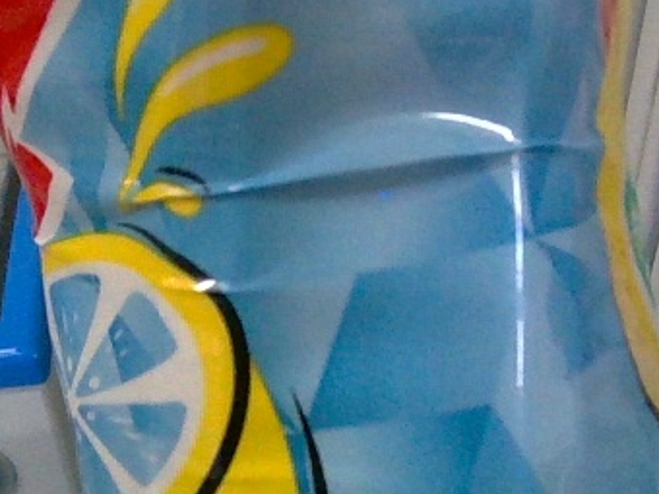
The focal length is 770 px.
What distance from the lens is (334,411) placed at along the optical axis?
6.1cm

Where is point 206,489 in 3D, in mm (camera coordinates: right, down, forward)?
(-10, 20, 62)

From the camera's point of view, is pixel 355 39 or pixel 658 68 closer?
pixel 355 39

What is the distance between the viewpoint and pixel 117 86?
6.2cm

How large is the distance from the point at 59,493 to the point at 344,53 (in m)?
0.465

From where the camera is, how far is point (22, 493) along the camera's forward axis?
1.499 ft

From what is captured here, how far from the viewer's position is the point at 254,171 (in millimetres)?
61

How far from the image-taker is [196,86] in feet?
0.200

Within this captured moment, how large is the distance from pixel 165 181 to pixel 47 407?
0.402 meters

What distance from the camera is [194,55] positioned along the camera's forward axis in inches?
2.38

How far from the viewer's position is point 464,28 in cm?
6.2

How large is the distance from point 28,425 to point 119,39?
41.6cm

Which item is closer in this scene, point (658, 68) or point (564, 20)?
point (564, 20)

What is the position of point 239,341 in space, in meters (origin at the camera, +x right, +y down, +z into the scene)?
(-0.007, 0.008, 0.061)

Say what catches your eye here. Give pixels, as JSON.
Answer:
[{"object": "drink", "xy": [402, 372]}]

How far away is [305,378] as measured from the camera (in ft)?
0.201
